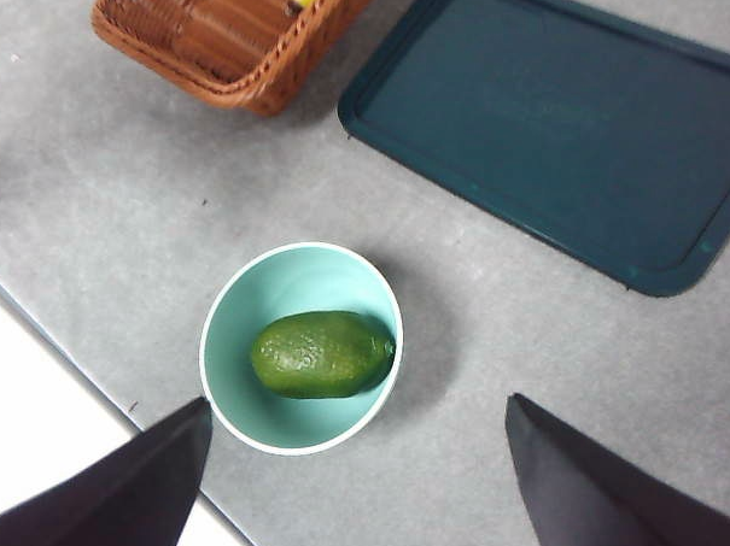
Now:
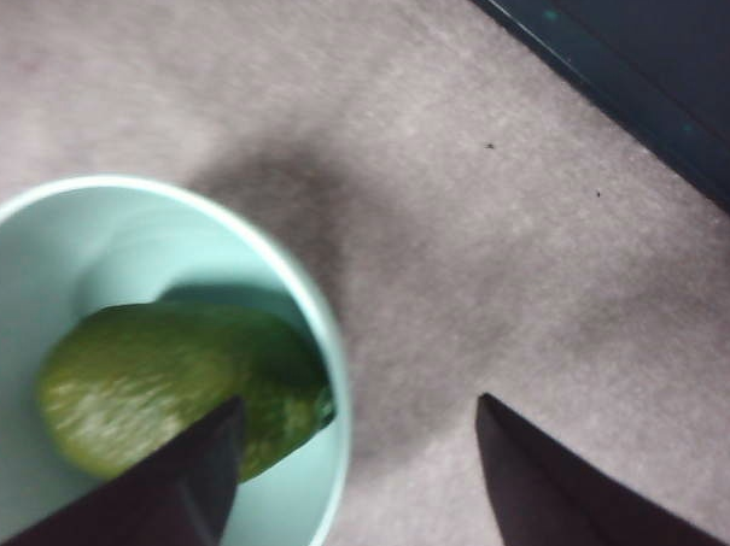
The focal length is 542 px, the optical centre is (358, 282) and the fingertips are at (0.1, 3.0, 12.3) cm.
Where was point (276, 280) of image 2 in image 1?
[363, 307]
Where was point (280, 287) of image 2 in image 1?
[364, 311]
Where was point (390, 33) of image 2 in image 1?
[408, 203]
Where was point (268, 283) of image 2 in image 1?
[358, 310]
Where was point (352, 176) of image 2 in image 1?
[395, 261]
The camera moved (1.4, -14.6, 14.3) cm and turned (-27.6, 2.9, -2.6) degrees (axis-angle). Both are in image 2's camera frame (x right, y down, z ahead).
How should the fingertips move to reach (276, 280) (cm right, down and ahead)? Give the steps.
Same point in image 1: (363, 307)
Lens distortion: small
With the camera's turn undone = (363, 307) rotated by (27.6, -2.9, 2.6) degrees = (339, 29)
Shift in y = 29 - 280 = -251 px
Pixels from centre = 29 - 282 = -253 px
Depth = (focal length * move down - pixels from centre * move ahead) / shift = (542 * (-14.6) - (-253) * 14.3) / (-251) = (-7913.2 - (-3617.9)) / (-251) = -4295.3 / (-251) = 17.1 cm
Right of the camera = (x - centre x) * depth / focal length = (276 - 358) * 17.1 / 542 = -2.6 cm
Down from the camera = (y - centre y) * depth / focal length = (280 - 282) * 17.1 / 542 = -0.1 cm
Offset = (right, down, depth) - fingertips = (-2.6, -0.1, 17.1) - (0.1, 3.0, 12.3) = (-2.7, -3.1, 4.8) cm
Between the fingers? no
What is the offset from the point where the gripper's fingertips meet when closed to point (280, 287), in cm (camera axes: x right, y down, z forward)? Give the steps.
Same point in image 1: (364, 311)
Lens distortion: small
With the camera's turn undone = (364, 311) rotated by (27.6, -2.9, 2.6) degrees = (340, 34)
Shift in y = 34 - 287 = -253 px
Pixels from centre = 34 - 282 = -248 px
Depth = (focal length * move down - pixels from centre * move ahead) / shift = (542 * (-14.6) - (-248) * 14.3) / (-253) = (-7913.2 - (-3546.4)) / (-253) = -4366.8 / (-253) = 17.3 cm
Right of the camera = (x - centre x) * depth / focal length = (280 - 358) * 17.3 / 542 = -2.5 cm
Down from the camera = (y - centre y) * depth / focal length = (287 - 282) * 17.3 / 542 = 0.2 cm
Offset = (right, down, depth) - fingertips = (-2.5, 0.2, 17.3) - (0.1, 3.0, 12.3) = (-2.6, -2.8, 5.0) cm
Between the fingers? no
